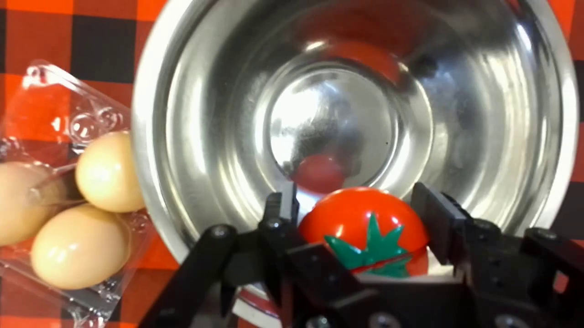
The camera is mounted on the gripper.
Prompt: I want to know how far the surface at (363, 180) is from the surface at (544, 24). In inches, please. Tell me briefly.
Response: The distance of the surface at (363, 180) from the surface at (544, 24) is about 4.8 in.

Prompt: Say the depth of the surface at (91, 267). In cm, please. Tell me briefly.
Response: The surface at (91, 267) has a depth from the camera of 17.5 cm.

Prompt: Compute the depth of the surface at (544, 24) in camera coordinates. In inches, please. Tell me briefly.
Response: In this image, the depth of the surface at (544, 24) is roughly 6.2 in.

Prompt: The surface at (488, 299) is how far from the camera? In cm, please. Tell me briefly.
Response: The surface at (488, 299) appears at a camera distance of 8.0 cm.

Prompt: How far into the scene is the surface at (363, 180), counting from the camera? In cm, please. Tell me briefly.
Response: The surface at (363, 180) lies at roughly 22.2 cm from the camera.

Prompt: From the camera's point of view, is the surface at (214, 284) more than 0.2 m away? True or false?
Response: False

